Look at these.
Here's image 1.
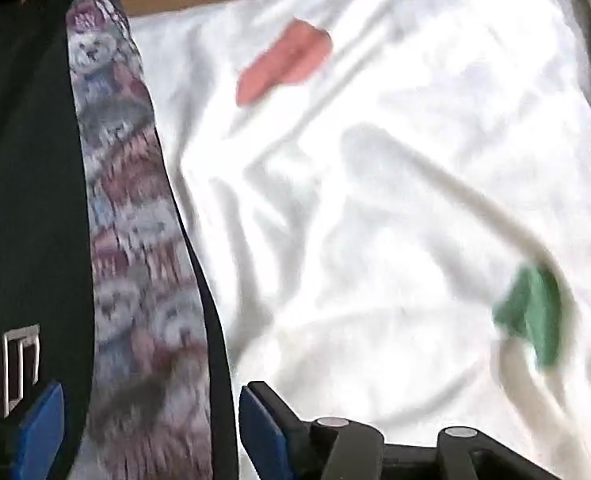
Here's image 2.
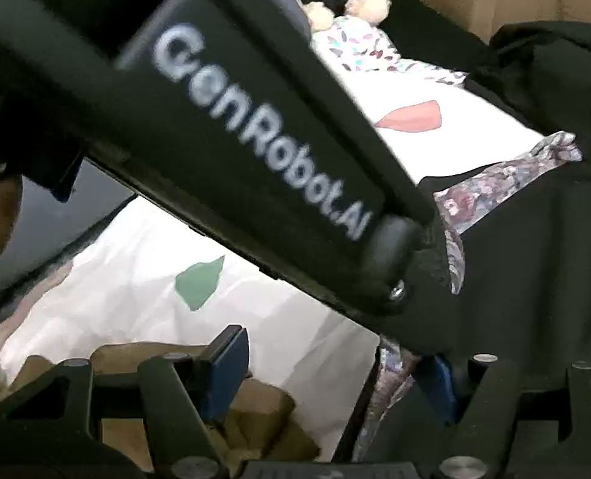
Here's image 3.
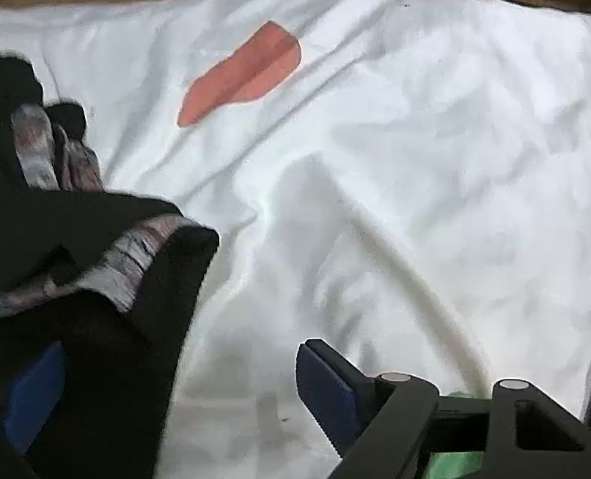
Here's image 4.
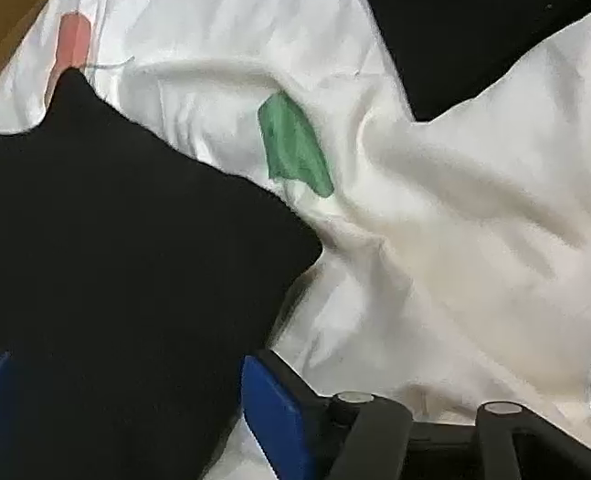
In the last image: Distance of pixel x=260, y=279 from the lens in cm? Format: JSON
{"result_cm": 24.7}
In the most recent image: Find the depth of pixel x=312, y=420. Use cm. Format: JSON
{"result_cm": 10.4}
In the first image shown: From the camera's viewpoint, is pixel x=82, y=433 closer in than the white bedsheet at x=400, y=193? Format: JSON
{"result": true}
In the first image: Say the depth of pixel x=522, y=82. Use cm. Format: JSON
{"result_cm": 33.8}
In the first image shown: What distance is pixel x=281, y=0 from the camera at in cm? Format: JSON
{"result_cm": 40.6}
